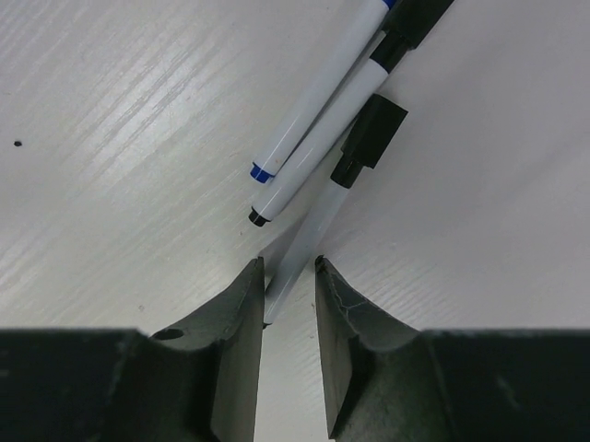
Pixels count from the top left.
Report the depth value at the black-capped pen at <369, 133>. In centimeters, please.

12.4 centimeters

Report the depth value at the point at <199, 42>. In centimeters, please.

12.2 centimeters

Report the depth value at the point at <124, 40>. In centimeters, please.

12.1 centimeters

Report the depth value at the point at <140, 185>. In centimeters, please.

13.8 centimeters

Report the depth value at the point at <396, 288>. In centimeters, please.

15.7 centimeters

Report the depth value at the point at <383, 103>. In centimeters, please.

12.1 centimeters

